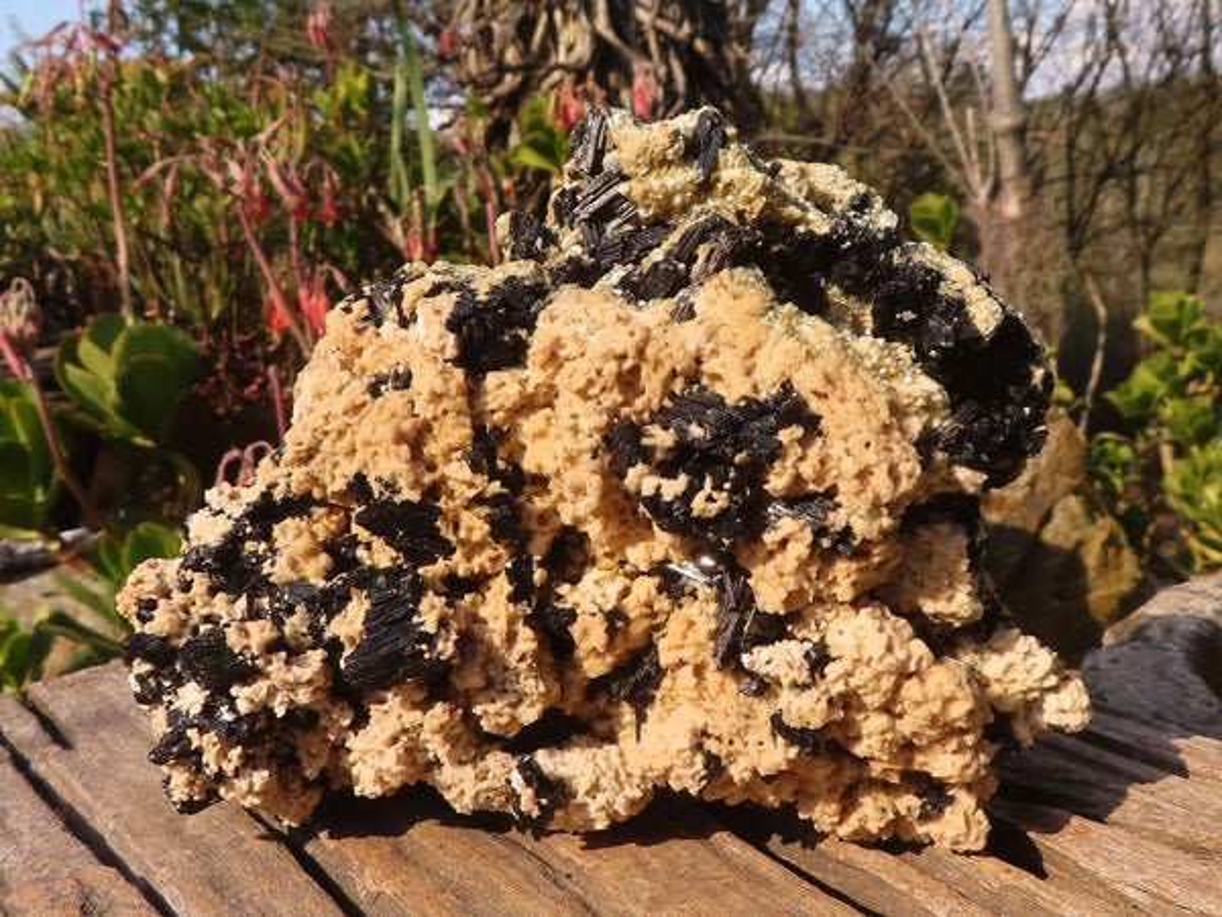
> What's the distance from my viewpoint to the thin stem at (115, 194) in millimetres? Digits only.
543
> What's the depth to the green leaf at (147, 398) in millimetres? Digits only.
544
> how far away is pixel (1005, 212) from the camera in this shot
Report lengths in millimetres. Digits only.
767
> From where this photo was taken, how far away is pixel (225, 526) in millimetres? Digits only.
350
